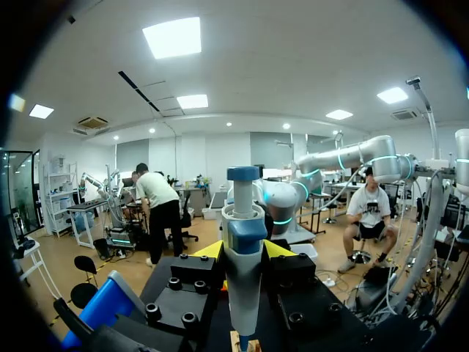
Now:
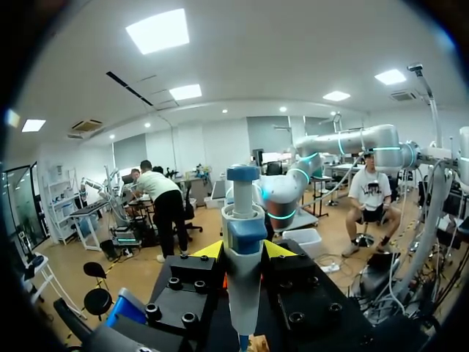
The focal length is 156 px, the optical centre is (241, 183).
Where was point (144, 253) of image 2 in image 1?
[137, 256]
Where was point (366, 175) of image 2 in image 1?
[366, 194]
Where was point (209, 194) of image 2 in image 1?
[207, 205]
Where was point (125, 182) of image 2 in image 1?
[125, 185]
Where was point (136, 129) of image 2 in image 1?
[141, 133]
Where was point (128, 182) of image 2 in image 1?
[128, 185]
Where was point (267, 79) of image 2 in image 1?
[272, 94]
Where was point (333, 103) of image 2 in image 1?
[336, 122]
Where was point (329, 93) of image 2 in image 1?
[331, 111]
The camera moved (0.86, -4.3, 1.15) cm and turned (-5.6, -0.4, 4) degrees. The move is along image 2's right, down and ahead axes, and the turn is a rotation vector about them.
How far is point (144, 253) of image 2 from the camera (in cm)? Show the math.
Match in image 1: (137, 256)
Lens distortion: too large to triangulate
Estimated depth ≈ 188.5 cm
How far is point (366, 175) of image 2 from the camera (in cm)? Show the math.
Match in image 1: (366, 194)
Lens distortion: too large to triangulate
Estimated depth ≈ 127.7 cm
